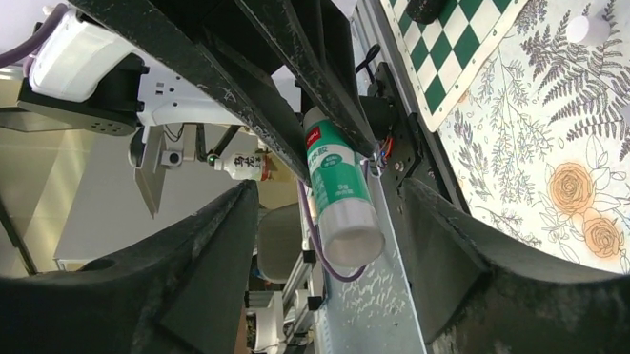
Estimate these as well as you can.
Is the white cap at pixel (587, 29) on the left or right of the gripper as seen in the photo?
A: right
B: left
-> A
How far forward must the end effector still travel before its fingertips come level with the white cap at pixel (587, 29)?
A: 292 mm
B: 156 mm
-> B
